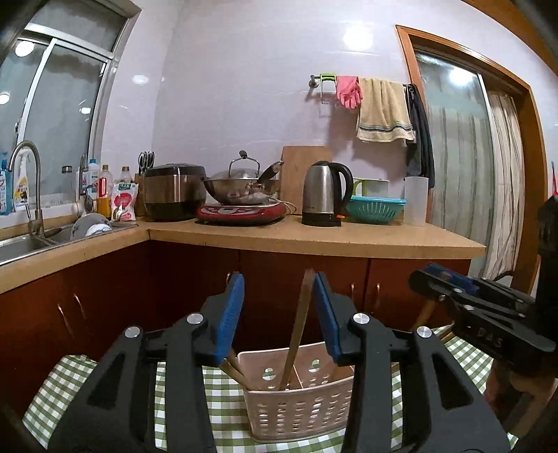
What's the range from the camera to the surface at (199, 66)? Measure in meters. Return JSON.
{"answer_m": 1.108}
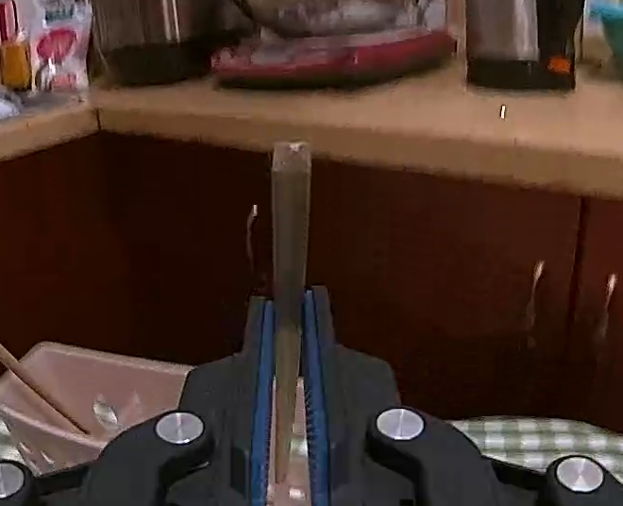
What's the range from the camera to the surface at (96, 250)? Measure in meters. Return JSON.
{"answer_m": 0.917}
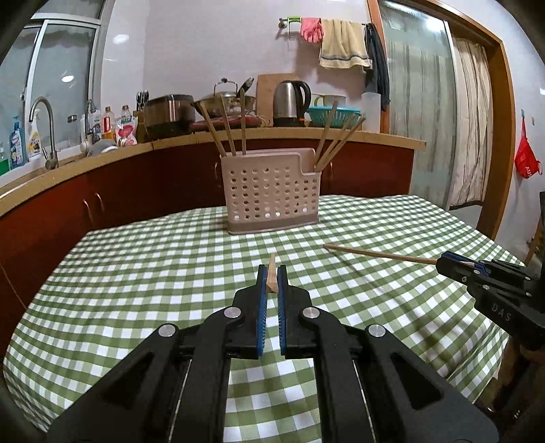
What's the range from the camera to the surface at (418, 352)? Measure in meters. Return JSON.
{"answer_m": 0.145}
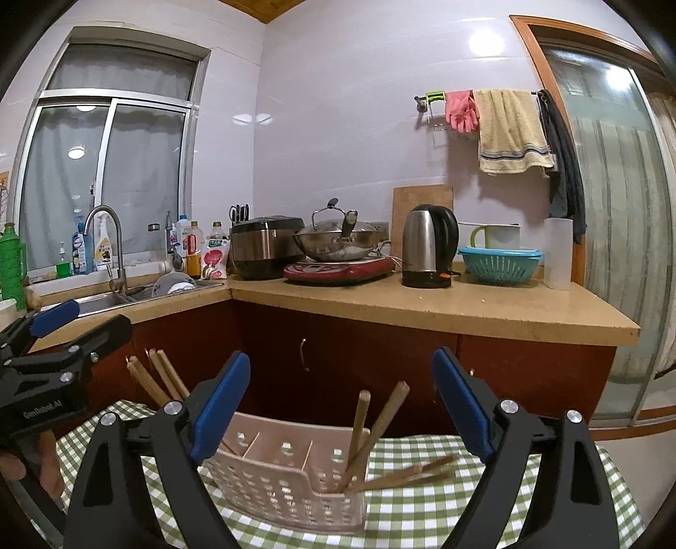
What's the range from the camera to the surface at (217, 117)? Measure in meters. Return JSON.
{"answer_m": 1.223}
